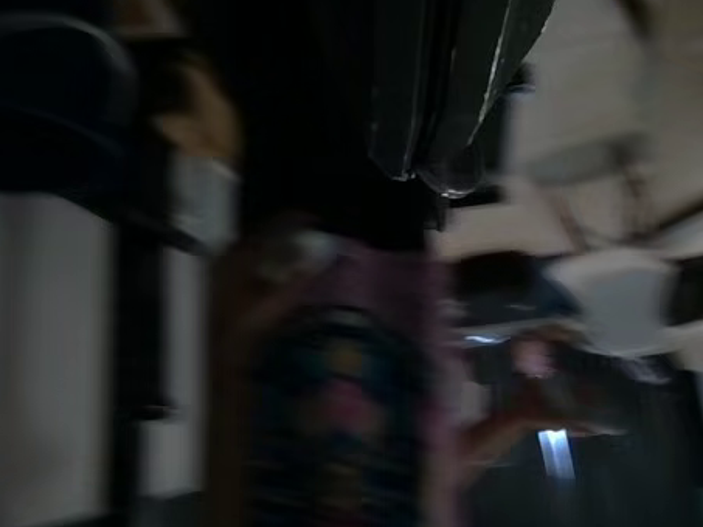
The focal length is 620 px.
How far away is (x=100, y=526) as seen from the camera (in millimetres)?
1060

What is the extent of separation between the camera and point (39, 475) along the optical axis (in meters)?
1.013

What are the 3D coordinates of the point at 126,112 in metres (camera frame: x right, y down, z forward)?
(-0.327, -0.221, 0.891)

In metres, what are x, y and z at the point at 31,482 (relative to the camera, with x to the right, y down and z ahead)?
(-0.510, 0.350, 0.997)

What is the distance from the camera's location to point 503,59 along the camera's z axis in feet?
0.242

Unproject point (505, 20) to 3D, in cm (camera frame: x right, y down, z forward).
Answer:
(1.7, -2.7, 6.8)

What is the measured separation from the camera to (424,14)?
68mm

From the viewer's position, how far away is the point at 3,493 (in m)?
0.950

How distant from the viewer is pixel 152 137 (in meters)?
0.970

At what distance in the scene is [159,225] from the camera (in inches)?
41.56

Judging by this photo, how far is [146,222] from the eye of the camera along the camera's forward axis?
1.037m

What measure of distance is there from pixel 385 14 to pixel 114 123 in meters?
0.898

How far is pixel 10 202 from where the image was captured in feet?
3.530

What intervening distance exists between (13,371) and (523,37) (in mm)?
1117

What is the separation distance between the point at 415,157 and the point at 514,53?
0.023 meters

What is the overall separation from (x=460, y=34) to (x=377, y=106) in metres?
0.015
